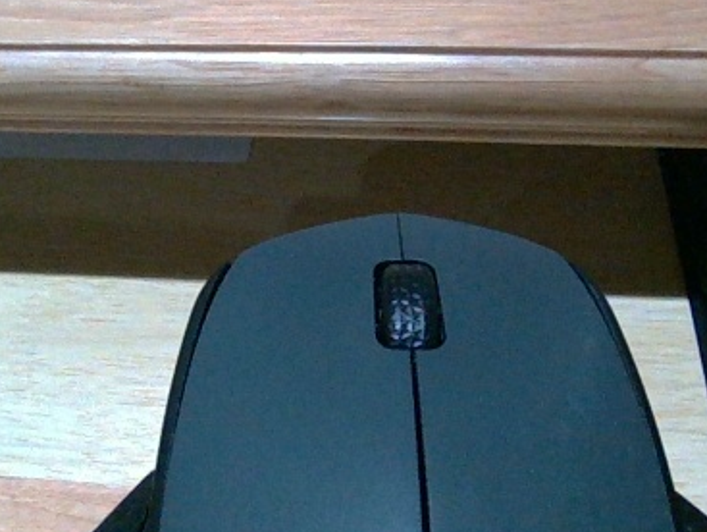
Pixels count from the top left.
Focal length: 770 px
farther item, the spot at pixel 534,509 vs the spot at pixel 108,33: The spot at pixel 108,33
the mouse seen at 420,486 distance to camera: 7.8 cm
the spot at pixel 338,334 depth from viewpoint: 9.0 cm
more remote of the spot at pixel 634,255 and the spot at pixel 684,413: The spot at pixel 634,255
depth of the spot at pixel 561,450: 8.2 cm
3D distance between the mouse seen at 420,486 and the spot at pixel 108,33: 14.1 cm
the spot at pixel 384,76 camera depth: 16.7 cm
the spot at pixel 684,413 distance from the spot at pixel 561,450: 13.3 cm
